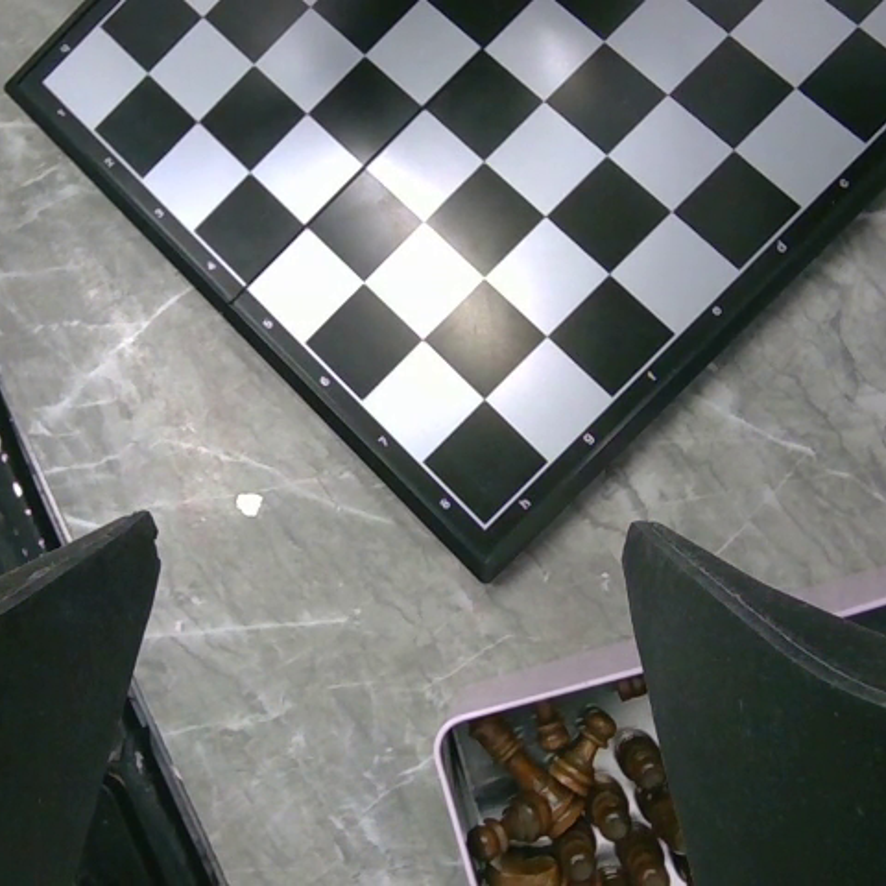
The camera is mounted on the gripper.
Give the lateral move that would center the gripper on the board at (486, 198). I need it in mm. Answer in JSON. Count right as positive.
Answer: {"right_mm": 31}
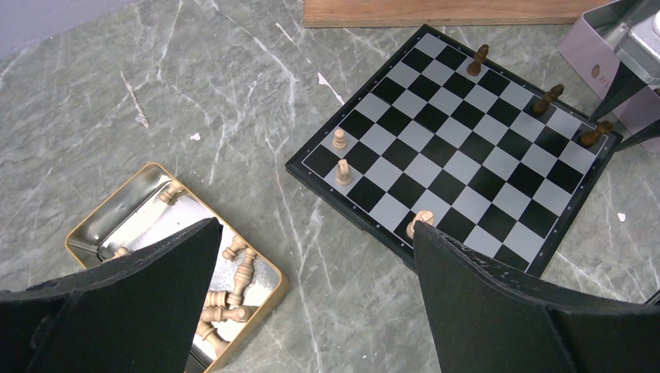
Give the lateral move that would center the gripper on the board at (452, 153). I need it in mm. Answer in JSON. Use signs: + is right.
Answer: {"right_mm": 145}
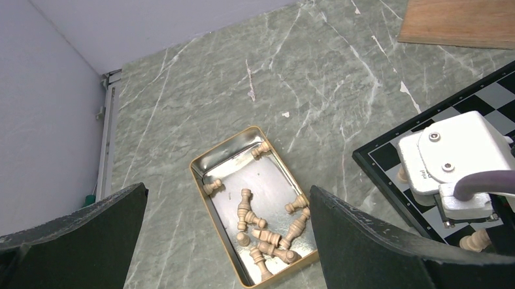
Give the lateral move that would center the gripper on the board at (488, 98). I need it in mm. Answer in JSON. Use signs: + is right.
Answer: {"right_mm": 327}
